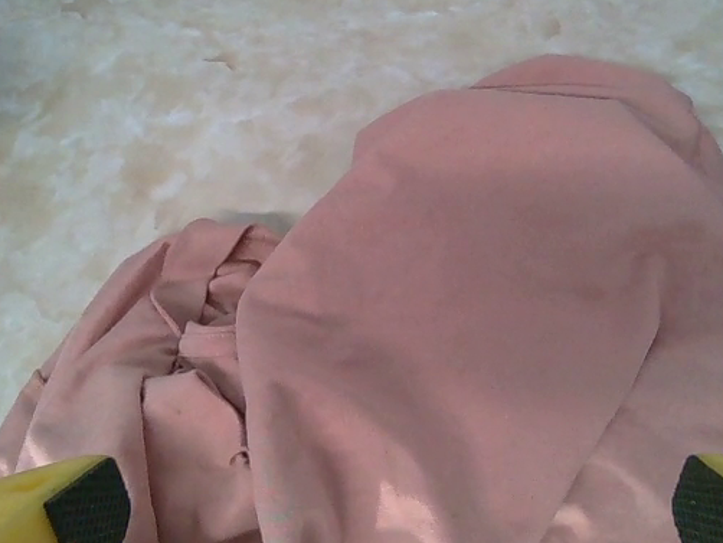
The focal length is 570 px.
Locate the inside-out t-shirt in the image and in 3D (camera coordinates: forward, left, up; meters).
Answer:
[514, 321], at (0.238, -0.065, -0.021)

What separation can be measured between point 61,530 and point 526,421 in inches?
6.79

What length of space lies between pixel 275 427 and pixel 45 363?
18.3 cm

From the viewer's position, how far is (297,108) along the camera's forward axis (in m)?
0.37

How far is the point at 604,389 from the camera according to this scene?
219mm

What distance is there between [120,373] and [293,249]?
0.295ft

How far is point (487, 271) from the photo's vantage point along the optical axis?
25.0 cm

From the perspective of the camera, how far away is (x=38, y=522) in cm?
7.6

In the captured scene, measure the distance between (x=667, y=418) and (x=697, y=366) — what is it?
0.088ft

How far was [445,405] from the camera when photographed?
0.22 metres

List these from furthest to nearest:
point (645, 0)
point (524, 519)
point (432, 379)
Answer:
point (645, 0), point (432, 379), point (524, 519)

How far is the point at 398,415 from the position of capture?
215 millimetres

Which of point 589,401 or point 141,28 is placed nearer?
point 589,401

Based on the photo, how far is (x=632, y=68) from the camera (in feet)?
1.03

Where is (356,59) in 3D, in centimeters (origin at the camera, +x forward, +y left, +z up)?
(37.9, 0.3, 14.2)

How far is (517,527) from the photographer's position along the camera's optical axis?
19.8cm

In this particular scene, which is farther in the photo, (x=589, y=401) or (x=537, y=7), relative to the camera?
(x=537, y=7)

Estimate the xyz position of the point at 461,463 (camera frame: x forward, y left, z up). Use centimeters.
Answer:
(20.6, -3.7, -7.0)
